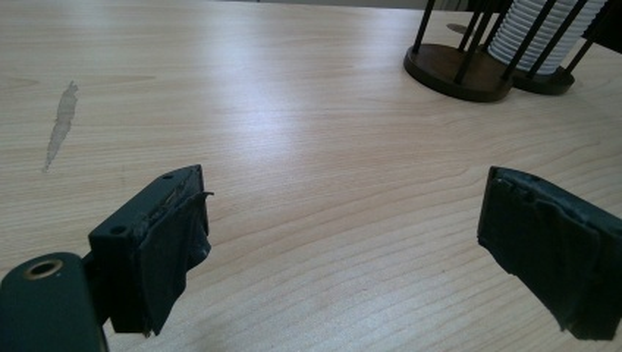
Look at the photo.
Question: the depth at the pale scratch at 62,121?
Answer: about 0.190m

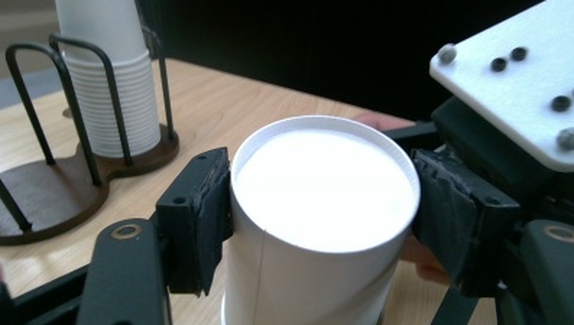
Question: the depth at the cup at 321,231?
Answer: about 0.080m

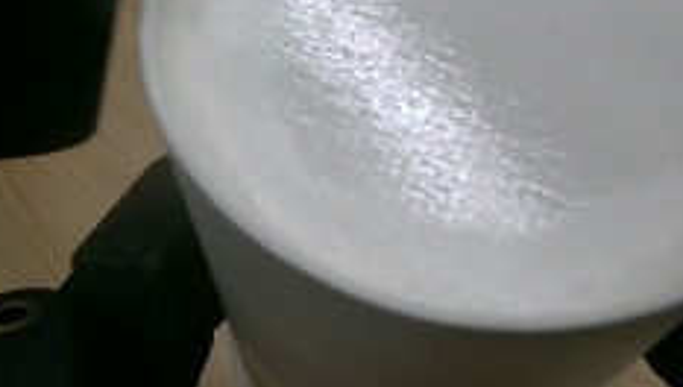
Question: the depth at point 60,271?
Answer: about 0.190m

